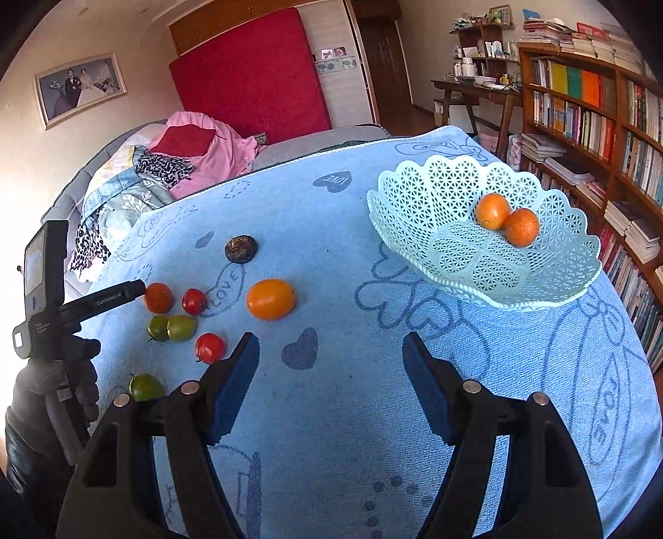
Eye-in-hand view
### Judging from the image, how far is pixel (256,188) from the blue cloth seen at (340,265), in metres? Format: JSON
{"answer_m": 0.29}

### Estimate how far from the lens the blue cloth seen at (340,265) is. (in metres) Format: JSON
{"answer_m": 0.25}

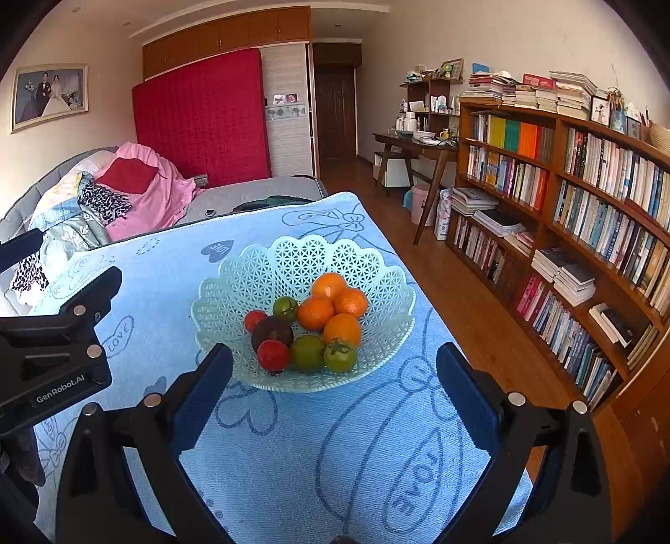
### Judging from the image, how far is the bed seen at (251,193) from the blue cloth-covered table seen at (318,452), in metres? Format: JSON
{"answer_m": 1.97}

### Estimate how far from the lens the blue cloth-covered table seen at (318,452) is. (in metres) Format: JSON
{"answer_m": 0.16}

